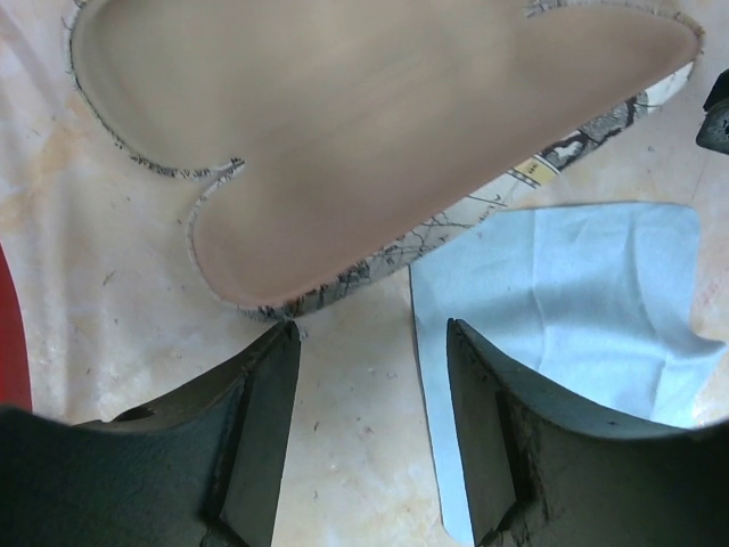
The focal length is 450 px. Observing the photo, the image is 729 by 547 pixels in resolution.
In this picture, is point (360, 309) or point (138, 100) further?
point (360, 309)

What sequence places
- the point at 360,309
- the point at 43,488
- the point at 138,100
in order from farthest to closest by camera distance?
1. the point at 360,309
2. the point at 138,100
3. the point at 43,488

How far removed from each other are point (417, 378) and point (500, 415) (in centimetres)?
8.4

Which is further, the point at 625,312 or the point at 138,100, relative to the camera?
the point at 625,312

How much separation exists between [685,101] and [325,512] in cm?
22.1

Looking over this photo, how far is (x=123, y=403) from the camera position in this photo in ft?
0.472

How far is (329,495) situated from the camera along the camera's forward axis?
0.546ft

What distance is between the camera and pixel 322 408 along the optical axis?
16.2 cm

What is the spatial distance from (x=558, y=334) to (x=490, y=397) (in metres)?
0.103

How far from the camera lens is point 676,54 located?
123 mm

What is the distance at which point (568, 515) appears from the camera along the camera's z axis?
6.2cm

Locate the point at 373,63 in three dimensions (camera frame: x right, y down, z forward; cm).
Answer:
(0.1, -7.2, 15.1)

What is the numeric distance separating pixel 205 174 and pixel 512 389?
0.111 m

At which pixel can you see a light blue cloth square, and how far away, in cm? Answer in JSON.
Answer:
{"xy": [570, 296], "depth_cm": 18.2}

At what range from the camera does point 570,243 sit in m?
0.179

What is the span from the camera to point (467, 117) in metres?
0.155

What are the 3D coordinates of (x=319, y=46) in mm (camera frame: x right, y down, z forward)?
(-17, -75, 146)

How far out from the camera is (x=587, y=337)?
18.6 cm
